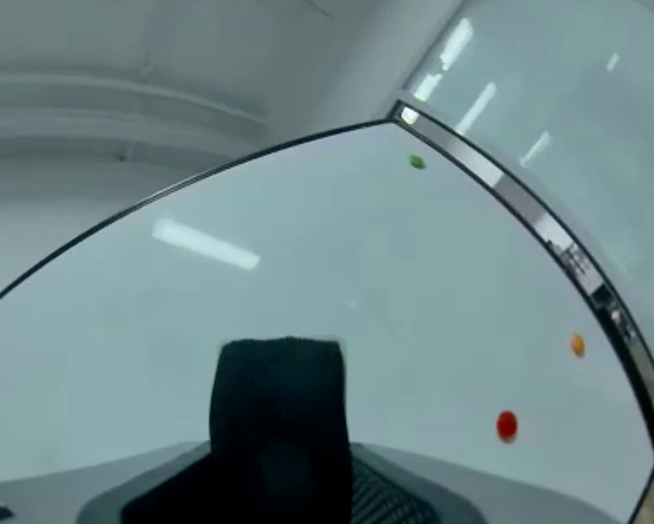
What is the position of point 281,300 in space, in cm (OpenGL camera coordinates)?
(-5.1, -4.3, -28.3)

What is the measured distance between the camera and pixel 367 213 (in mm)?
380

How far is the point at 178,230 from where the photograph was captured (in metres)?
0.336

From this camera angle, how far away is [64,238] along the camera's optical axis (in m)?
0.800

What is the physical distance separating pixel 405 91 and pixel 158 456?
66.96 inches

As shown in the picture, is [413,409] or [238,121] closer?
[413,409]

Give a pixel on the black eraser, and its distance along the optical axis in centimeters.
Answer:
[281, 387], 7.7 centimeters

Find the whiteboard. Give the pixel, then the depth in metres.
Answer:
(248,287), 0.289 metres

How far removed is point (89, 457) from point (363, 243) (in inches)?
16.70

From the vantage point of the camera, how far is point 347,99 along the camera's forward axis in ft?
4.983

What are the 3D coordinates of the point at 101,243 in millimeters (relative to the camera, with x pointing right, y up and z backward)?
(-356, 47, -314)

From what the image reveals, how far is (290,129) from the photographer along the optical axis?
1826 mm

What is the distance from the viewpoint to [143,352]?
0.738 ft

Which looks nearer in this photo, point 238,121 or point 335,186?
point 335,186

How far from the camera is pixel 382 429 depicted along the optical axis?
0.694 ft

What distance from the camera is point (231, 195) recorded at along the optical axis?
38.5 cm

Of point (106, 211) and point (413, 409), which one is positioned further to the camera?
point (106, 211)

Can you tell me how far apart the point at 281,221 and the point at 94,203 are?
1.405 metres

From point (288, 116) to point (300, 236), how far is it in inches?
72.66
